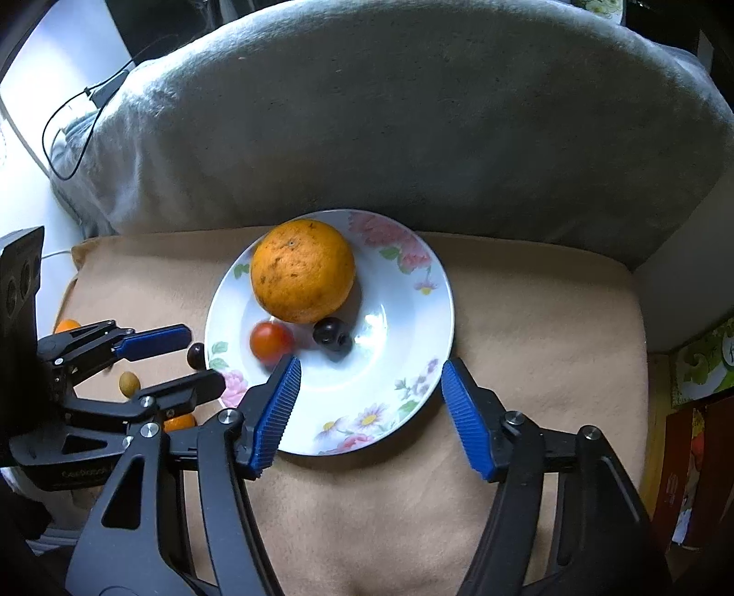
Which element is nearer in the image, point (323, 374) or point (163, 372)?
point (323, 374)

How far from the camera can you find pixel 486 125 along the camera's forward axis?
0.12 meters

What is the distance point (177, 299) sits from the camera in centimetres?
25.0

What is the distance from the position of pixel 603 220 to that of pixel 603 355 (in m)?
0.10

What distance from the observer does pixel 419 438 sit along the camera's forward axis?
16.2 cm

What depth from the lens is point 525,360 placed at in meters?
0.17

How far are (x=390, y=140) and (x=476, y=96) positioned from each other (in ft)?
0.19

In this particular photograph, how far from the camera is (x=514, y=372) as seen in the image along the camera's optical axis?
0.546ft

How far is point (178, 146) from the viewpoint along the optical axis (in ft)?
0.51

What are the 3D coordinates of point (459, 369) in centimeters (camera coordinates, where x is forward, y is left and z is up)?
(10.6, -3.7, -3.2)

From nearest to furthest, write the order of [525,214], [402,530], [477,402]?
[477,402] → [402,530] → [525,214]

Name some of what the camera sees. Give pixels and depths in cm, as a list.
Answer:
- dark fruit (196,355): 20.1 cm
- dark plum (331,335): 17.9 cm
- white floral plate (413,321): 18.2 cm
- red tomato (271,340): 18.7 cm

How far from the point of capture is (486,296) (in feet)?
0.63

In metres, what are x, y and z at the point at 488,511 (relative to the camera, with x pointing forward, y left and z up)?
(0.129, -0.078, -0.145)

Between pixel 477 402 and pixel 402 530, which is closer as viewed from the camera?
pixel 477 402

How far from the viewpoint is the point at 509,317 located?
0.18 meters

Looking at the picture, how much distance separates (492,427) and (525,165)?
146 mm

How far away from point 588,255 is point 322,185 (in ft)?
0.74
